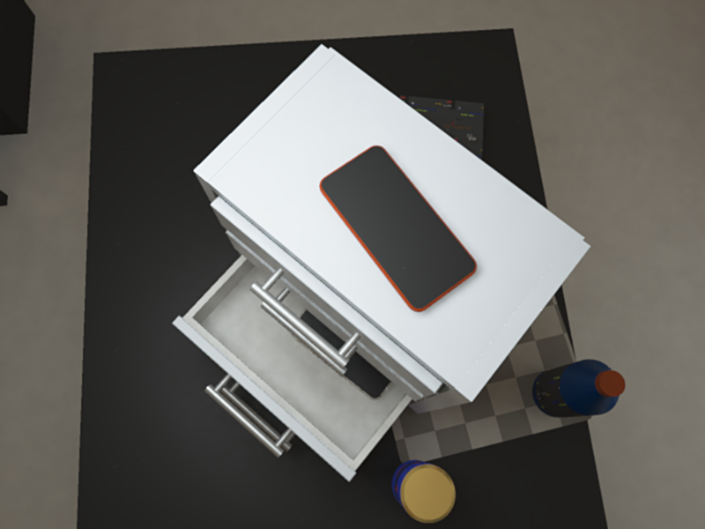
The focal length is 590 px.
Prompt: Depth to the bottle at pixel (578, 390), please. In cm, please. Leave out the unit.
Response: 71.8

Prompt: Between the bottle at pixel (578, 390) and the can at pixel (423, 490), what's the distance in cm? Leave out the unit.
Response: 22.4

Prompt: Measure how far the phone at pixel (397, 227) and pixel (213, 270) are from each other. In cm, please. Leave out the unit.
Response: 43.6

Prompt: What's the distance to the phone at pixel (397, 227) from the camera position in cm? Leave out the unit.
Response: 54.3

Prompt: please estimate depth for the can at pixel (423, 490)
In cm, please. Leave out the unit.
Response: 70.3

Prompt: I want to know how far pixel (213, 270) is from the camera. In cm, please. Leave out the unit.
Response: 89.6

